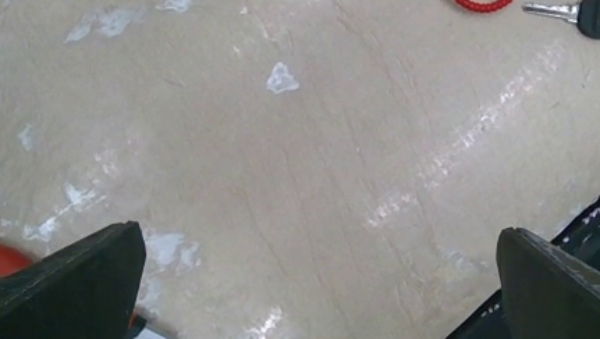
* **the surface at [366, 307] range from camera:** 34.7 cm
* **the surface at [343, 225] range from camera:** 34.0 cm
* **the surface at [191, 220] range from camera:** 32.9 cm
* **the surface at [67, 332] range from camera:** 11.4 cm
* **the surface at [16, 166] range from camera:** 31.5 cm
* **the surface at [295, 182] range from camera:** 33.4 cm
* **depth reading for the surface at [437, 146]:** 34.2 cm
